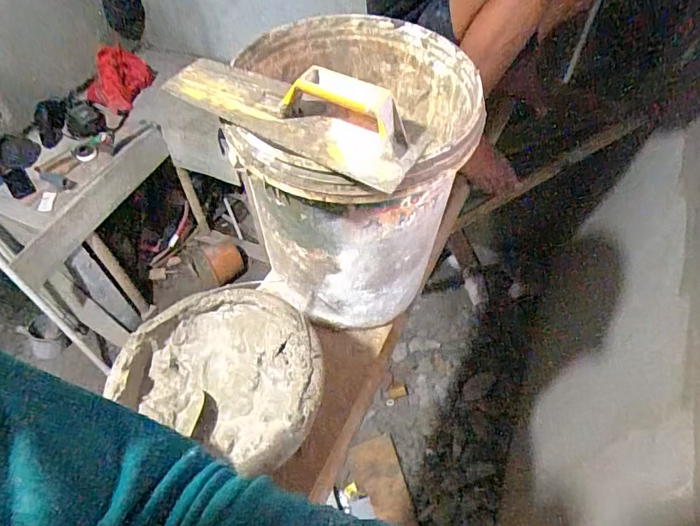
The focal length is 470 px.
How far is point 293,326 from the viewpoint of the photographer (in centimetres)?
60.1

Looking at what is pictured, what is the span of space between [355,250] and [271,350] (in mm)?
163

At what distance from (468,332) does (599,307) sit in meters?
0.62

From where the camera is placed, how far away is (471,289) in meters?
2.35

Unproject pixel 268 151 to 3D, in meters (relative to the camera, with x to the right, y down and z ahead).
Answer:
(-0.084, -0.116, 0.486)

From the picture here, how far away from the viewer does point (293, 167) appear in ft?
1.59

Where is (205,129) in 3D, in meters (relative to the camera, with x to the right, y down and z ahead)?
(-0.595, -0.550, 1.935)

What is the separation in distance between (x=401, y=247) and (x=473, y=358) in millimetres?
1680

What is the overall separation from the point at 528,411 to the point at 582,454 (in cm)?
25.2

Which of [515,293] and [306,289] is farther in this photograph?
[515,293]

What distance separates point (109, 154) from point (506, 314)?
6.248 ft

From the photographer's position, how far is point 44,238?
1807mm

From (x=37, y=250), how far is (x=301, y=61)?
165.5 cm

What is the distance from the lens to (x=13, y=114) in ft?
5.82

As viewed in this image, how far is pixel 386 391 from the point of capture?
214.0 centimetres

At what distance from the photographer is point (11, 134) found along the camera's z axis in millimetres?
1771

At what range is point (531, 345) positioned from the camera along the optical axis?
2.06 meters

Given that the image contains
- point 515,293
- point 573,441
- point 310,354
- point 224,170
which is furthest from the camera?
point 515,293

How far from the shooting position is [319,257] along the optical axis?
1.997ft

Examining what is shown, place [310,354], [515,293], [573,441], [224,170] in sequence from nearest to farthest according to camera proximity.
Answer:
[310,354], [573,441], [224,170], [515,293]

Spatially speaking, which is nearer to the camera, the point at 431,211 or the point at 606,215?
the point at 431,211

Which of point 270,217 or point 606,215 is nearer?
point 270,217

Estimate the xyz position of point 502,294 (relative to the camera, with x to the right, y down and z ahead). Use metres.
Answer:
(0.754, 0.156, 2.325)
